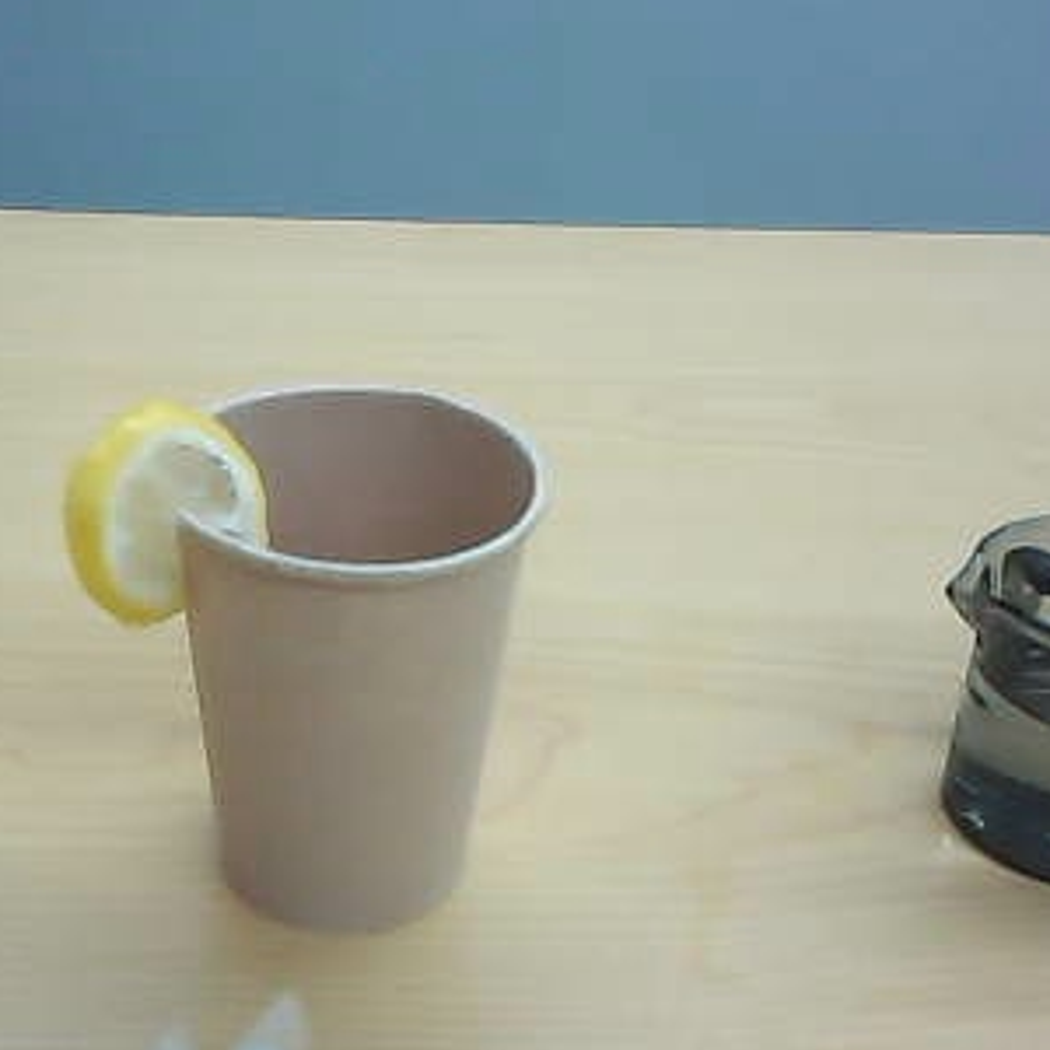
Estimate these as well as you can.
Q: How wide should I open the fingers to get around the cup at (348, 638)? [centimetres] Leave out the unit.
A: 5.9
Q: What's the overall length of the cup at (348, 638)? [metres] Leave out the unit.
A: 0.110
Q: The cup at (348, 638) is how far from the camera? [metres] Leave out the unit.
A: 0.276
